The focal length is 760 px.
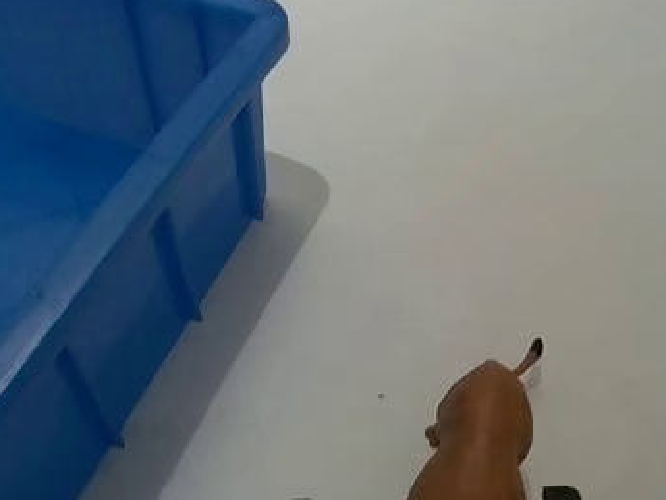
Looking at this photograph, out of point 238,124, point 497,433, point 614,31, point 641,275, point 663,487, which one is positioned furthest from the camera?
point 614,31

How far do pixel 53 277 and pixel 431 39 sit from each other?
0.236 metres

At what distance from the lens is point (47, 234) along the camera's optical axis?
0.266m

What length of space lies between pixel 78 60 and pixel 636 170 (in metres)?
0.210

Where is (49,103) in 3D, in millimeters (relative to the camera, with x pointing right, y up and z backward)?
(-103, 53, -295)

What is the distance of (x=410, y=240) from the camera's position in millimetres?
270

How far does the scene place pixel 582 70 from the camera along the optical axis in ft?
1.115

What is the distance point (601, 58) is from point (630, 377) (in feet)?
0.569

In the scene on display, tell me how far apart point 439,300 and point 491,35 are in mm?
160

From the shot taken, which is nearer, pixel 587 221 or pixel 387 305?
pixel 387 305

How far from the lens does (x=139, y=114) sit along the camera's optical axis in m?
0.280

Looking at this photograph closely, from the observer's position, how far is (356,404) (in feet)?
0.740

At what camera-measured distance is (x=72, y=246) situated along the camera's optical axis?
0.173 m

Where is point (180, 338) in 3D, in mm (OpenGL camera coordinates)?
(-47, -28, -241)

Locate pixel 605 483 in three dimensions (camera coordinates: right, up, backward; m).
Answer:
(0.079, -0.067, -0.208)

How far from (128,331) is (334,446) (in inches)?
2.58

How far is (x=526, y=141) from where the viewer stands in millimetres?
307

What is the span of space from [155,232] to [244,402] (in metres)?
0.059

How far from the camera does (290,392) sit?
228 millimetres

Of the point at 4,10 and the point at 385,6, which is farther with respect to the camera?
the point at 385,6

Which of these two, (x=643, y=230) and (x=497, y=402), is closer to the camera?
(x=497, y=402)

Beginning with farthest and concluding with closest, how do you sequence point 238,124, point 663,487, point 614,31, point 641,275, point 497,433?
point 614,31 > point 641,275 > point 238,124 > point 663,487 > point 497,433

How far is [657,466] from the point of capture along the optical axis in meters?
0.211
